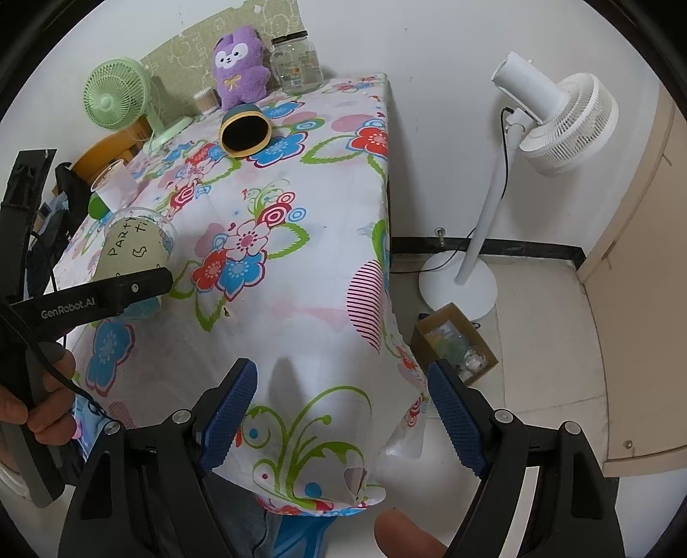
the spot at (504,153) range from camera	453mm
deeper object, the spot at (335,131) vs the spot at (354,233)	the spot at (335,131)
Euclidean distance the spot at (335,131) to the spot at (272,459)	329mm
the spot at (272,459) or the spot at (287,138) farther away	the spot at (287,138)
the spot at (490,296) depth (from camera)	864mm
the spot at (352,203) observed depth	201mm
